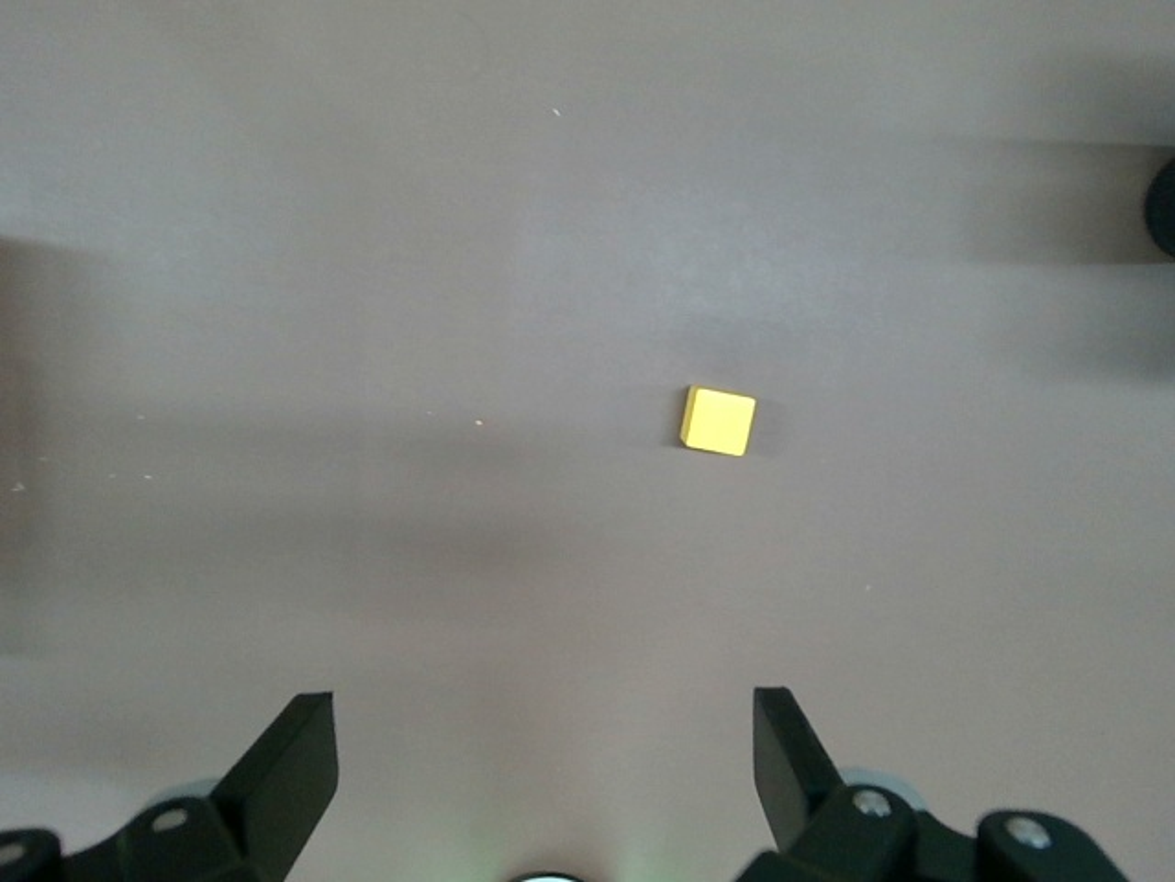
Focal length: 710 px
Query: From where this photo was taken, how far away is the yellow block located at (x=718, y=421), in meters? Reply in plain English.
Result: The yellow block located at (x=718, y=421) appears at a camera distance of 0.601 meters.
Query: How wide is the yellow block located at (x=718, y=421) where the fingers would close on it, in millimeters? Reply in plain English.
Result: In reality, the yellow block located at (x=718, y=421) is 59 millimeters wide.
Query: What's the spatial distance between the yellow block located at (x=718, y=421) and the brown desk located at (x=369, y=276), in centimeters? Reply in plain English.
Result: The real-world distance between the yellow block located at (x=718, y=421) and the brown desk located at (x=369, y=276) is approximately 33.0 centimeters.
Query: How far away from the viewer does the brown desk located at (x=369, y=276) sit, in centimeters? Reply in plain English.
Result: From the viewpoint of this photo, the brown desk located at (x=369, y=276) is 62.6 centimeters away.
